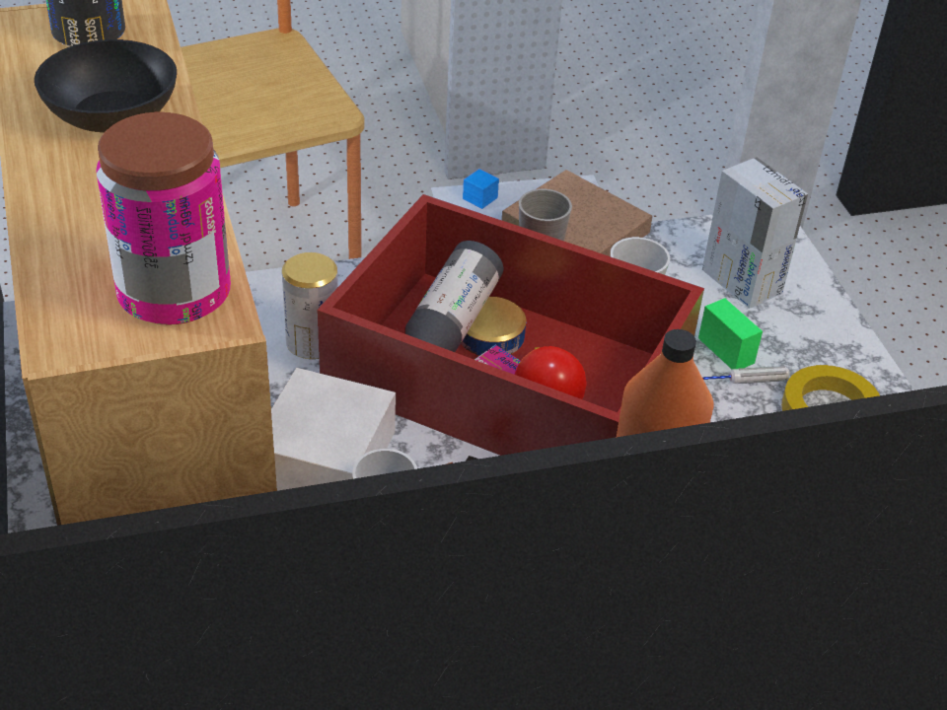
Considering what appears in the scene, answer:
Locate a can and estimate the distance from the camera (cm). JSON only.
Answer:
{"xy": [496, 327], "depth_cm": 172.1}

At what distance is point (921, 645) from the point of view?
137.3 cm

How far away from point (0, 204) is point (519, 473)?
2.530 m

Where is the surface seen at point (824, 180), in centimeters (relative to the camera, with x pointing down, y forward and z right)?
(-43.5, 348.7, 87.6)

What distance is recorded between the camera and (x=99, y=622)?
3.399 ft

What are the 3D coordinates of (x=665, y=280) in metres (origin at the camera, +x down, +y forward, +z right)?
(-0.089, 1.674, 0.230)

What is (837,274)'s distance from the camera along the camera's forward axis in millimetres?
3211

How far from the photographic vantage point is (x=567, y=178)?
6.470 feet

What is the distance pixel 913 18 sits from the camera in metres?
3.022

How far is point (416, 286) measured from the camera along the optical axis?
5.993ft

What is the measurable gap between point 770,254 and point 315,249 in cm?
159.6

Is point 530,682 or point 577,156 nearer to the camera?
point 530,682

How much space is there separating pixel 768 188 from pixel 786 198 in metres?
0.027

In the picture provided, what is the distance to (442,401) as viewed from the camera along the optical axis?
5.259 feet

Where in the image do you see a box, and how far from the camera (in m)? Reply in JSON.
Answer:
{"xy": [327, 427], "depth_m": 1.542}

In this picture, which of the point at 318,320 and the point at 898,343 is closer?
the point at 318,320

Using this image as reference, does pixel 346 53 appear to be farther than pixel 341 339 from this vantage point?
Yes

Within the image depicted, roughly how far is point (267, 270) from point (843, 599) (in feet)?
2.937

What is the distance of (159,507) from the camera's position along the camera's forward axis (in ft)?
3.536
